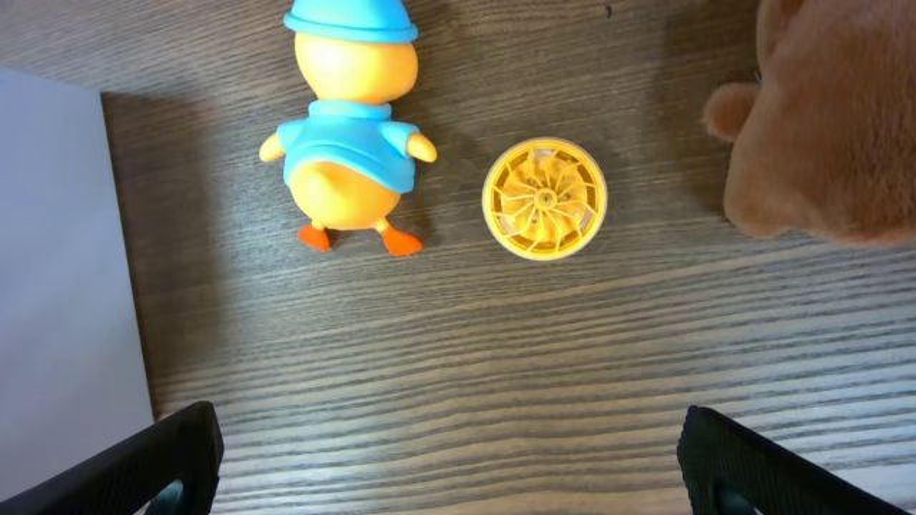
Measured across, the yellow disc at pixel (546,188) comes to 2.0 inches.
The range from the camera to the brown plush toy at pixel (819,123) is 5.8 inches.
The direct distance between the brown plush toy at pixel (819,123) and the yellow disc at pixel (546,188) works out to 3.6 inches.
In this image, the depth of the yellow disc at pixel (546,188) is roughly 7.5 inches.
